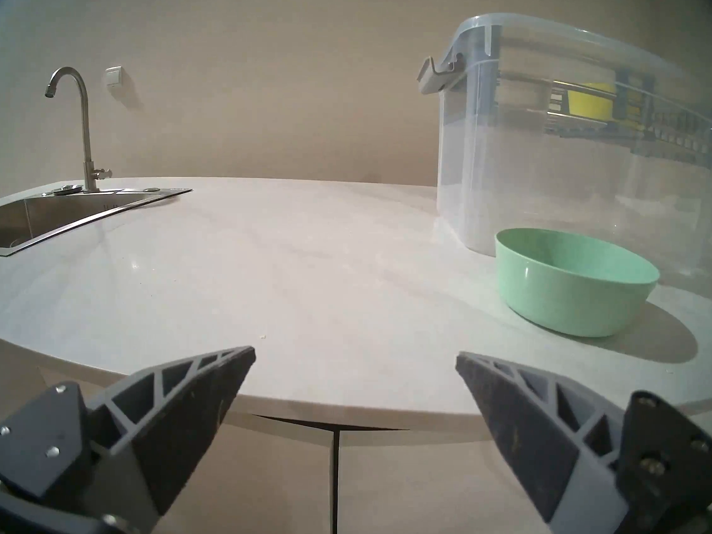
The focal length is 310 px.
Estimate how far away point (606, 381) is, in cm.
14.5
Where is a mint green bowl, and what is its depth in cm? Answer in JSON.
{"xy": [574, 284], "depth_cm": 16.4}
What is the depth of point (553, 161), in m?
0.286
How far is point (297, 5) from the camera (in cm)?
93.4
